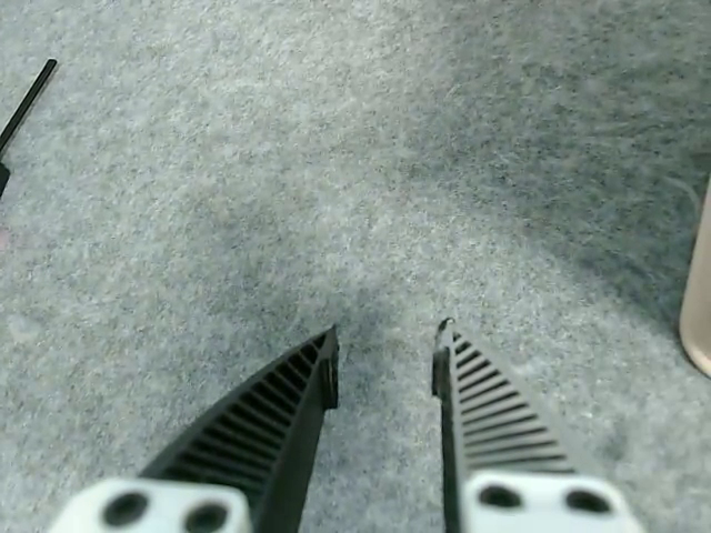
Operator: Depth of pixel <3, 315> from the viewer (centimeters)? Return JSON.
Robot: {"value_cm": 26.0}
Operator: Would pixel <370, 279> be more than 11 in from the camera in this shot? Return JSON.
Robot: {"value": false}
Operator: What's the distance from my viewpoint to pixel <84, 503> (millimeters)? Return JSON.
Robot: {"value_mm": 73}
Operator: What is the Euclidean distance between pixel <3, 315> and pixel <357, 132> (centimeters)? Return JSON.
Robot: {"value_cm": 20.5}
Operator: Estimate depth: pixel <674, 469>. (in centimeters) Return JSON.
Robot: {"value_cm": 14.1}
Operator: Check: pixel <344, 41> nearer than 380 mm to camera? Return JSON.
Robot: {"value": true}
